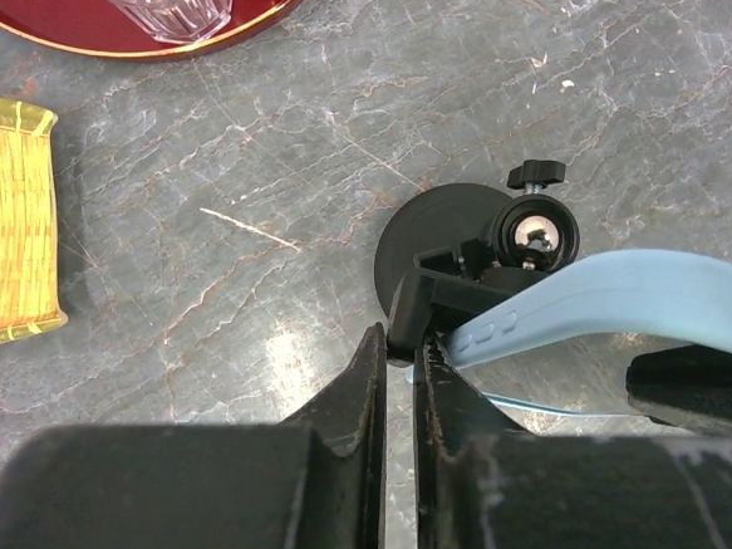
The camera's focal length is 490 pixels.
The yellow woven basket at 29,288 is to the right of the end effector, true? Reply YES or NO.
NO.

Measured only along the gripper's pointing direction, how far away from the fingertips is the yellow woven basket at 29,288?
About 3.7 in.

